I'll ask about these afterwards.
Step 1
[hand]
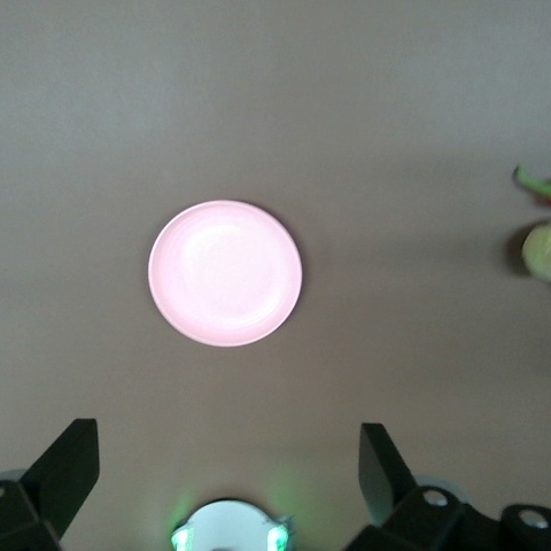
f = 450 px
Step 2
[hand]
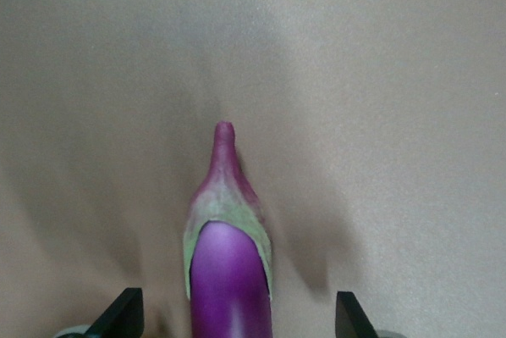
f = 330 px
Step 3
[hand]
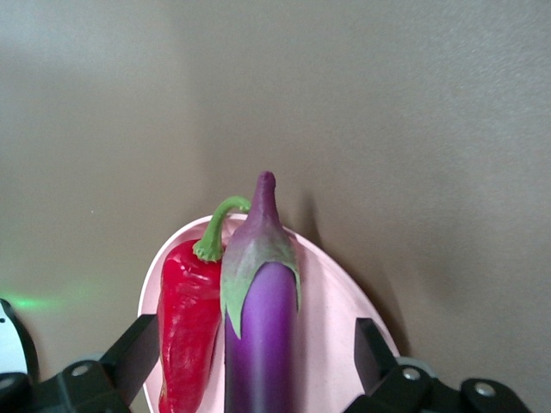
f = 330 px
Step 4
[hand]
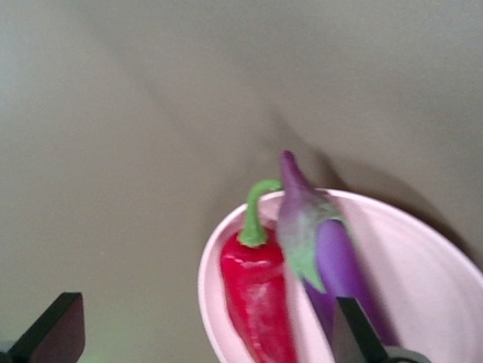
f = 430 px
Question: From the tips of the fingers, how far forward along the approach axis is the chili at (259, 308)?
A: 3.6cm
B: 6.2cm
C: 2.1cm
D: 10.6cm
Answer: D

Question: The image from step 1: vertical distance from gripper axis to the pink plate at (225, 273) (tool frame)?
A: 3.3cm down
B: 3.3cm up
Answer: B

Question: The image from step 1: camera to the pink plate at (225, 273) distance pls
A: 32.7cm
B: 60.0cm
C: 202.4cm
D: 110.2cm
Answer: B

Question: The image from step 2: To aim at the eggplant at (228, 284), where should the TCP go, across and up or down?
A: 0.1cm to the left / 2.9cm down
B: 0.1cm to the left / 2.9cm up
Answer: B

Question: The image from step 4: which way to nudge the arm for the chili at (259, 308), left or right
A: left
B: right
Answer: B

